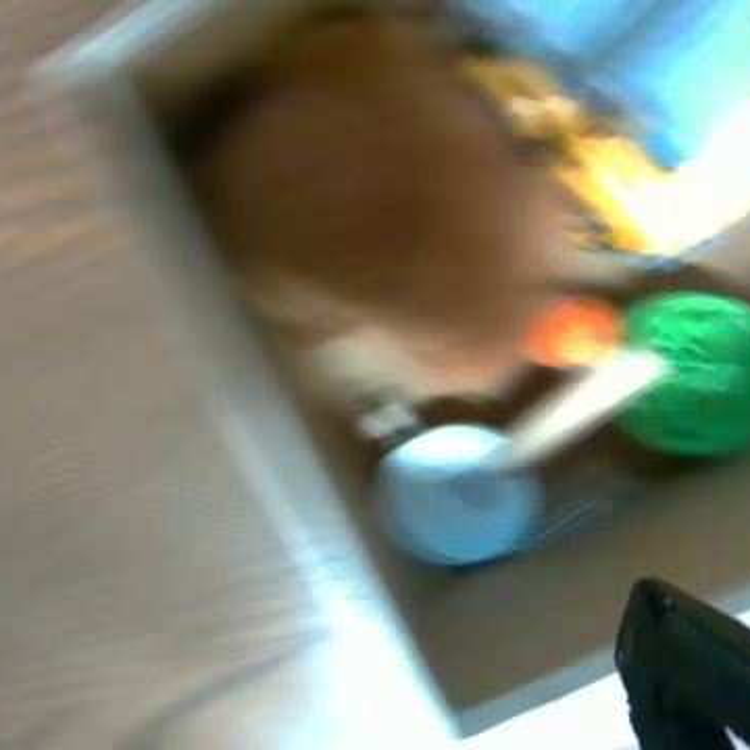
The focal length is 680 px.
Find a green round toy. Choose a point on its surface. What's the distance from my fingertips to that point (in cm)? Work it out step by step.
Where the fingertips would meet: at (276, 615), depth ≈ 9.5 cm
Green round toy: at (717, 407), depth ≈ 22.6 cm
Ahead = object depth − fingertip depth = 22.6 − 9.5 = 13.1 cm
Right of the fingertips ≈ 14.7 cm
Down from the fingertips ≈ -2.3 cm
Straight-line distance = √(ahead² + right² + down²) = √(13.1² + 14.7² + (-2.3)²) = 19.8 cm
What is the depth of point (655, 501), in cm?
23.0
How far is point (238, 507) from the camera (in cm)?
26.3
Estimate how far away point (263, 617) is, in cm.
26.5
